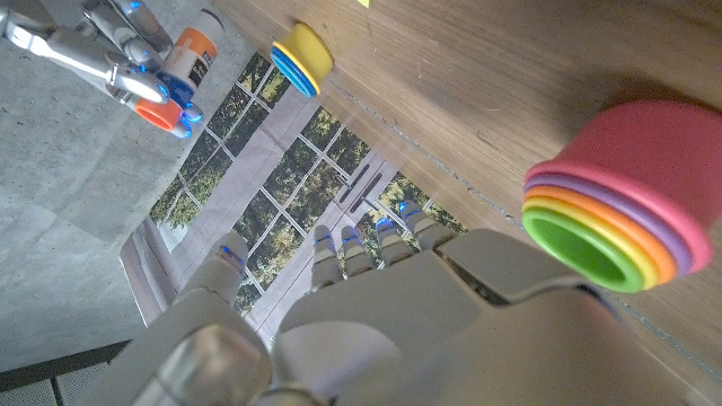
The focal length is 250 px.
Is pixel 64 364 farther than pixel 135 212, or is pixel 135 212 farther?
pixel 64 364

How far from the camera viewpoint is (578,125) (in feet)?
0.476

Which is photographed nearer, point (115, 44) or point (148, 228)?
point (115, 44)

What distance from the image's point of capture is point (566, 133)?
6.14 inches

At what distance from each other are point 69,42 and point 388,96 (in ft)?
0.906

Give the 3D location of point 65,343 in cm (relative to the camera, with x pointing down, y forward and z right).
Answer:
(54.8, 112.2, -128.2)

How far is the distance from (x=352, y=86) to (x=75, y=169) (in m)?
0.934

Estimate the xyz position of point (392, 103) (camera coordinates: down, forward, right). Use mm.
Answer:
(-126, 328, 48)

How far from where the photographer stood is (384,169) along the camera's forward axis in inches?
26.72

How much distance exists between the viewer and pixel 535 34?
0.123m

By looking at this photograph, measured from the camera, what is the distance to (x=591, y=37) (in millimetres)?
107

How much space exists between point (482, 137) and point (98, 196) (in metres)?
1.173

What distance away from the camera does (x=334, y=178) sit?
722 millimetres

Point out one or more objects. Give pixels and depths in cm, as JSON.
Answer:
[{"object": "stacked cups", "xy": [610, 214], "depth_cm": 9.7}]

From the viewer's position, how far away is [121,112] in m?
0.772

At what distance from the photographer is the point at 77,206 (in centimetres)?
83.5

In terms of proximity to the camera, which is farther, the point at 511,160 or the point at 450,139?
the point at 450,139

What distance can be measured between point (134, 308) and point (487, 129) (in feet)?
5.621
